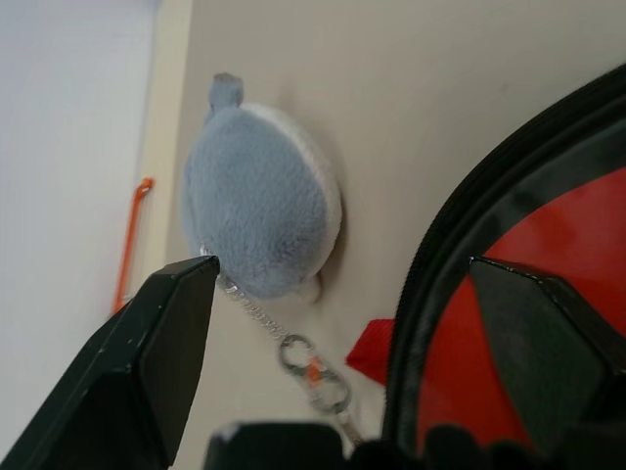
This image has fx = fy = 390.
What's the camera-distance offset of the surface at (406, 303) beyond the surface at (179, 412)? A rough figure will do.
Around 0.06 m.
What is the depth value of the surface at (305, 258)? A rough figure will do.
Around 0.16 m.
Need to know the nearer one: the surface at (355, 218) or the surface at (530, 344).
The surface at (530, 344).
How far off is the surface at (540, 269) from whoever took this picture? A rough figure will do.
Around 0.09 m.
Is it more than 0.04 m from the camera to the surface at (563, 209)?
Yes.
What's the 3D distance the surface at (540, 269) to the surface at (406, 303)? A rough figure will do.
Around 0.05 m.
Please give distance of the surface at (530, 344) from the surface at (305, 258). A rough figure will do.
Around 0.10 m.
